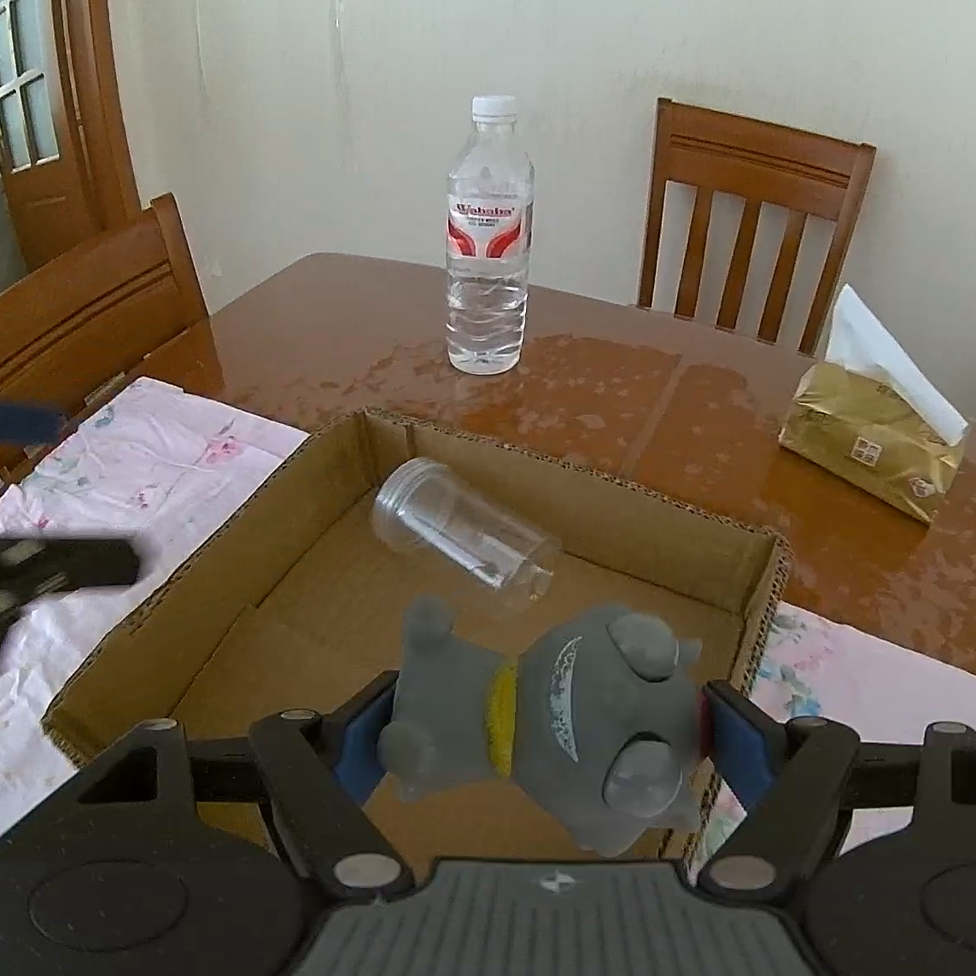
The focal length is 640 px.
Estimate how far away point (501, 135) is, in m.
0.370
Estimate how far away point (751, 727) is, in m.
0.103
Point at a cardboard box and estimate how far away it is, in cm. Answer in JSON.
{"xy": [286, 610], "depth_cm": 32.0}
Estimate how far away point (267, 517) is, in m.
0.308
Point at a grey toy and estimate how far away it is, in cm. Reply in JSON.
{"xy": [594, 722], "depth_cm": 10.8}
